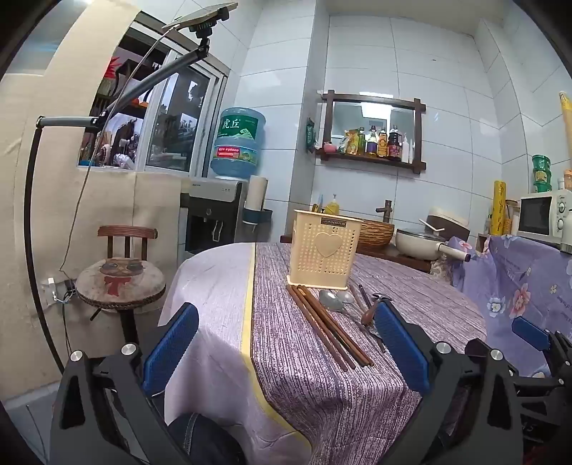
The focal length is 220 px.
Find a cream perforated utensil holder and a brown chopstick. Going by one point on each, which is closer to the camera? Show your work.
Cream perforated utensil holder: pixel (324, 241), depth ≈ 43.5 cm
Brown chopstick: pixel (314, 323), depth ≈ 30.0 cm
Depths: 30.0 < 43.5
Closer: brown chopstick
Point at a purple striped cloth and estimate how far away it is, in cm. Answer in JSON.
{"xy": [350, 415], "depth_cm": 17.2}
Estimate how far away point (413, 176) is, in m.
1.26
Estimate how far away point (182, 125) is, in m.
1.03
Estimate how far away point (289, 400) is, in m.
0.19
